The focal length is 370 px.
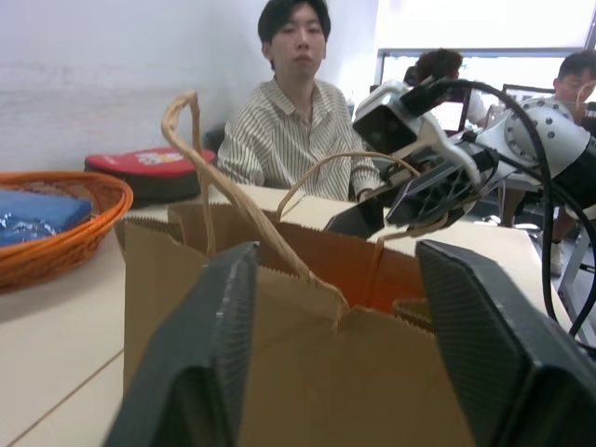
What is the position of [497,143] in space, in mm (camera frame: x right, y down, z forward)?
(174, -71, 324)

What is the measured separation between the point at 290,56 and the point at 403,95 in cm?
72.1

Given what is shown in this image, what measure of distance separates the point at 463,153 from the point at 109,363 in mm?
343

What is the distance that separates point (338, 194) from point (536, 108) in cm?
68.6

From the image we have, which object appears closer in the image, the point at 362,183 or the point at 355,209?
the point at 355,209

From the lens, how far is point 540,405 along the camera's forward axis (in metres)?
0.063

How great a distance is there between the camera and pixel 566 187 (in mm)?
328

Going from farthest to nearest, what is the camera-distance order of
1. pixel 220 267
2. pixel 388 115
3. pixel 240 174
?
pixel 240 174 > pixel 388 115 > pixel 220 267

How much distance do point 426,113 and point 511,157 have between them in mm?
96

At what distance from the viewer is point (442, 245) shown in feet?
0.307

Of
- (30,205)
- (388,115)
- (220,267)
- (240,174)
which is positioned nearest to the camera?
(220,267)

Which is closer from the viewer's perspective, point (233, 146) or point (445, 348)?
point (445, 348)

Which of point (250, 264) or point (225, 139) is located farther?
point (225, 139)

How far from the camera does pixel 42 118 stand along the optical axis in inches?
27.81

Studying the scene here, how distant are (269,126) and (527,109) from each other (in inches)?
27.65

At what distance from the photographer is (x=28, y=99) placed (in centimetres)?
67.9

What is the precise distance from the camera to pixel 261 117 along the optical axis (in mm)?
948

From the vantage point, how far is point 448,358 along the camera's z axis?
0.268 ft

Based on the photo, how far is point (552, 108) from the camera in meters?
0.331

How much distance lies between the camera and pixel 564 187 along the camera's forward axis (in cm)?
32.9

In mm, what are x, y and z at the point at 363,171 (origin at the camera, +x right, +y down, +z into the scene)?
(176, -146, 1024)

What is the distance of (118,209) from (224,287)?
0.476 metres

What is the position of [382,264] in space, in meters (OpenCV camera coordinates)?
(0.052, 0.025, 0.232)
